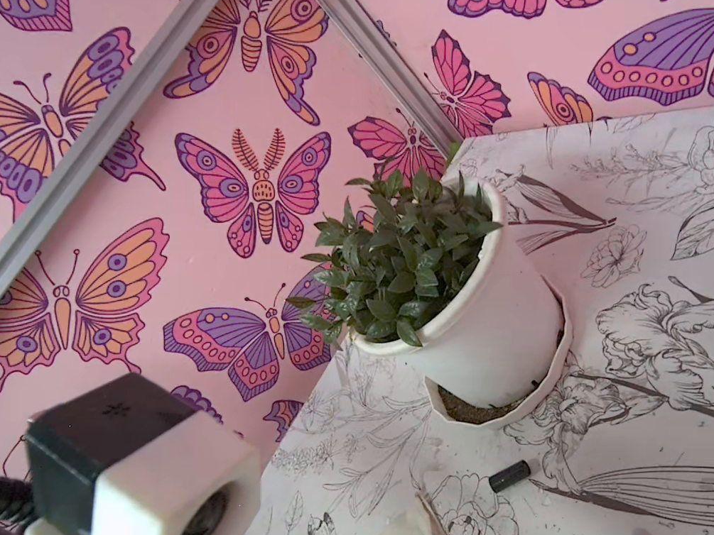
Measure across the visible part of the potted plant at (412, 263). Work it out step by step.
True size ≈ 22.2 cm
Opposite edges: (322, 221), (561, 332)
Size in the image = sqrt((561 - 322)^2 + (332 - 221)^2) = 264 px
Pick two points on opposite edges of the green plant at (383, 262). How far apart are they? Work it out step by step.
True size ≈ 15.1 cm
Opposite edges: (327, 340), (441, 183)
Size in the image = sqrt((441 - 327)^2 + (340 - 183)^2) = 194 px
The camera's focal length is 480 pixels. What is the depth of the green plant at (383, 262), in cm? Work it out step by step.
Depth = focal length * true size / size in the image = 480 * 15.1 / 194 = 37.4 cm
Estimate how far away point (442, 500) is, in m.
0.446
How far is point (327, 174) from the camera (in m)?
0.729
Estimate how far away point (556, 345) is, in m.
0.429
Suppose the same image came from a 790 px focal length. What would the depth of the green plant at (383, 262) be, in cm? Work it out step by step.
Depth = focal length * true size / size in the image = 790 * 15.1 / 194 = 61.5 cm
